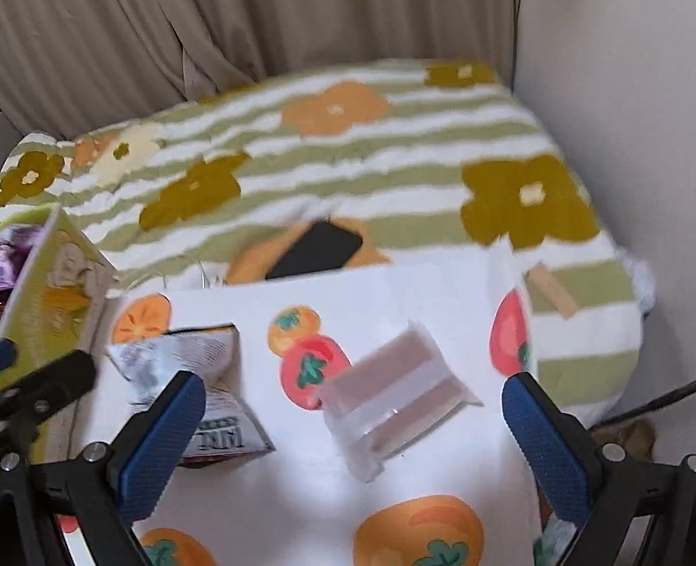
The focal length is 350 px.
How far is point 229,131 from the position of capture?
2.837 ft

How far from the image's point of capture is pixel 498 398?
23.1 centimetres

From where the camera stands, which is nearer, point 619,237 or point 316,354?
point 316,354

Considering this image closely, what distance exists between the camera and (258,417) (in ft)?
0.826

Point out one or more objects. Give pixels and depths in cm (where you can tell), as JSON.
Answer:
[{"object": "clear wafer pack", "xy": [397, 401]}, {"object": "snack packet", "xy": [190, 361], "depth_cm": 21.7}]

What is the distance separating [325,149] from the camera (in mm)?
750

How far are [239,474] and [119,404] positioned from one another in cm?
14.3

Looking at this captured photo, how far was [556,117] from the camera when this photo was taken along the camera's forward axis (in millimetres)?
810

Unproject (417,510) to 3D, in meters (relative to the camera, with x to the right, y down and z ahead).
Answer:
(0.046, 0.153, 0.198)

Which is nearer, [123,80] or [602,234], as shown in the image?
[602,234]

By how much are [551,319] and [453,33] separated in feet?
3.511

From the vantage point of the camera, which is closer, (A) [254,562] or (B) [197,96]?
(A) [254,562]

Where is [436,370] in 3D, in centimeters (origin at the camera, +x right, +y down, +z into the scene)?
(5.8, 5.8, 22.2)

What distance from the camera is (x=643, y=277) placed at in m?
0.526

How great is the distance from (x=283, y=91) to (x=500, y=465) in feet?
3.400

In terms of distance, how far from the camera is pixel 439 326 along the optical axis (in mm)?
272

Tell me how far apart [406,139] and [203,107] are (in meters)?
0.703

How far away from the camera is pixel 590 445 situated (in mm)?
65
